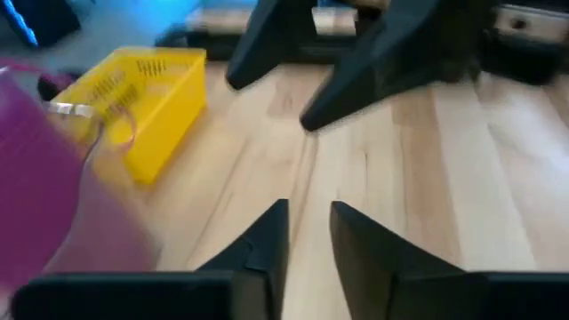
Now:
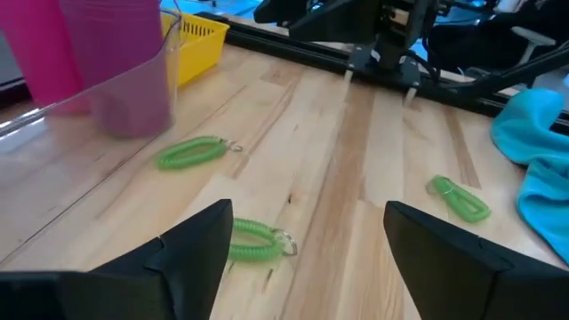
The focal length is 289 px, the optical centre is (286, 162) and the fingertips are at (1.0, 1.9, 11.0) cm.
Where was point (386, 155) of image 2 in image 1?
[488, 217]
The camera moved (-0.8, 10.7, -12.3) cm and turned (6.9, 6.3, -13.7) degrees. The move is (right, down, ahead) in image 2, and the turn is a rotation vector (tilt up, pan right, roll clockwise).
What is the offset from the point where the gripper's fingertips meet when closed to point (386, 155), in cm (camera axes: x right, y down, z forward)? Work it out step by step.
In image 1: (488, 217)
Lens distortion: small
Without the rotation = (488, 217) rotated by (-6.9, -6.3, 13.7) degrees = (429, 291)
Parallax in y = 291 - 155 = 136 px
Pixels from centre = 291 - 162 = 129 px
Depth = (focal length * move down - pixels from centre * move ahead) / parallax = (289 * 10.7 - 129 * (-12.3)) / 136 = (3092.3 - (-1586.7)) / 136 = 4679 / 136 = 34.4 cm
Right of the camera = (x - centre x) * depth / focal length = (386 - 286) * 34.4 / 289 = 11.9 cm
Down from the camera = (y - centre y) * depth / focal length = (155 - 162) * 34.4 / 289 = -0.8 cm
Offset = (right, down, depth) - fingertips = (11.9, -0.8, 34.4) - (1.0, 1.9, 11.0) = (10.9, -2.7, 23.4) cm
Between the fingers? no
